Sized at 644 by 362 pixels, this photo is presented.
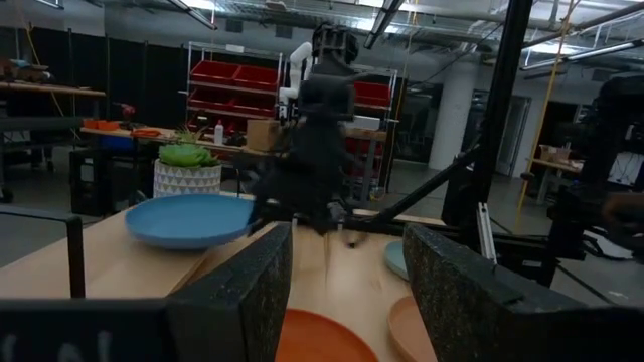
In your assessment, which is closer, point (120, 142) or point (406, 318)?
point (406, 318)

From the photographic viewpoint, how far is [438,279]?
0.08m

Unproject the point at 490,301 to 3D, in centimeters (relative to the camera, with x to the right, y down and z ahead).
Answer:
(3.2, 2.2, 6.2)

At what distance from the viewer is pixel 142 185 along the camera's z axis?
258.4cm

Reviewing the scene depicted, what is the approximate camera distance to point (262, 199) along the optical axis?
463 mm

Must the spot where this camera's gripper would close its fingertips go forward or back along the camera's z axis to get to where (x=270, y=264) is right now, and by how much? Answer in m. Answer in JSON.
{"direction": "back", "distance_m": 0.034}

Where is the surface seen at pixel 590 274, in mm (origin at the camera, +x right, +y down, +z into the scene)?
(2369, 799, 2873)

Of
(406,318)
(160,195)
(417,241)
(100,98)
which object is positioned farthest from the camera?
(100,98)

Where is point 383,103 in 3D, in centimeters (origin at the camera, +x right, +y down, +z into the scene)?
(72.2, -98.9, 395.7)

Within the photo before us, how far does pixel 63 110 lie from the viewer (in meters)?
3.59

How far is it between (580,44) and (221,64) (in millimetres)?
4551

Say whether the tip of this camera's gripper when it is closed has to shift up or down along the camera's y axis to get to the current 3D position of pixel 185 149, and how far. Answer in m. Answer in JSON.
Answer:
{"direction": "up", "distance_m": 0.089}

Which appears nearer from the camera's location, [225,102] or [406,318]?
[406,318]

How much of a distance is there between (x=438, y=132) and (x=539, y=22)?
1686 mm

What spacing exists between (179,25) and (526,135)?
16.257 ft

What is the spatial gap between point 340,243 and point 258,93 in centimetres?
352.6

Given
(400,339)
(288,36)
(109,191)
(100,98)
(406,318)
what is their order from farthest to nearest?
(288,36) > (100,98) > (109,191) > (406,318) > (400,339)

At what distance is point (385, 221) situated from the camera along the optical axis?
30.38 inches

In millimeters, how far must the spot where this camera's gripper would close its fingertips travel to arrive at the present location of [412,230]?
20

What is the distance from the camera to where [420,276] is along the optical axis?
0.09 meters

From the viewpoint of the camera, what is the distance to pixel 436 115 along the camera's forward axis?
459.2 cm

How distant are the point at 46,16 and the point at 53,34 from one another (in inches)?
14.22

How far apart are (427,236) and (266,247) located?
1.79 inches

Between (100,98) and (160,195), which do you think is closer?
(160,195)

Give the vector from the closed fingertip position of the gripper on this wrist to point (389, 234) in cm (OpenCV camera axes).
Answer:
(14.3, 9.8, 65.1)

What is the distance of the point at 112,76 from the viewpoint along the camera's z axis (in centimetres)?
387.6

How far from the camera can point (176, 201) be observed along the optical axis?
578 mm
